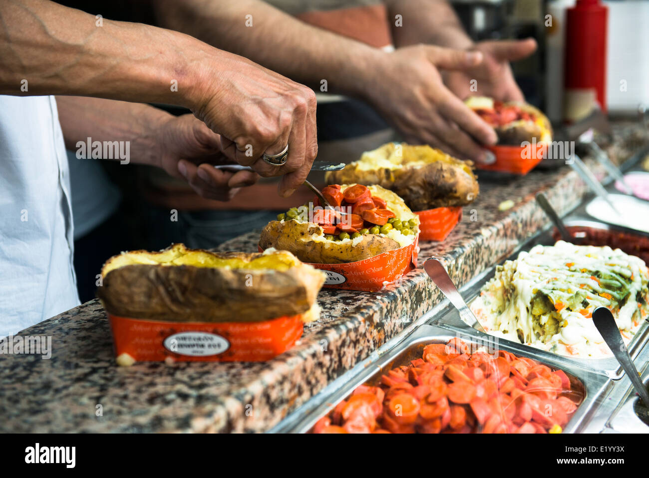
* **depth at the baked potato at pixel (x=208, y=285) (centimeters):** 69
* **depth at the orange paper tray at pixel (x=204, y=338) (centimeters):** 71
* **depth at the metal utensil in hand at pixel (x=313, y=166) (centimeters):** 89
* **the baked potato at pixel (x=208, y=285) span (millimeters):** 172
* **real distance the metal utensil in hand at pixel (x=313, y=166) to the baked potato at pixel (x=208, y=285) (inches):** 9
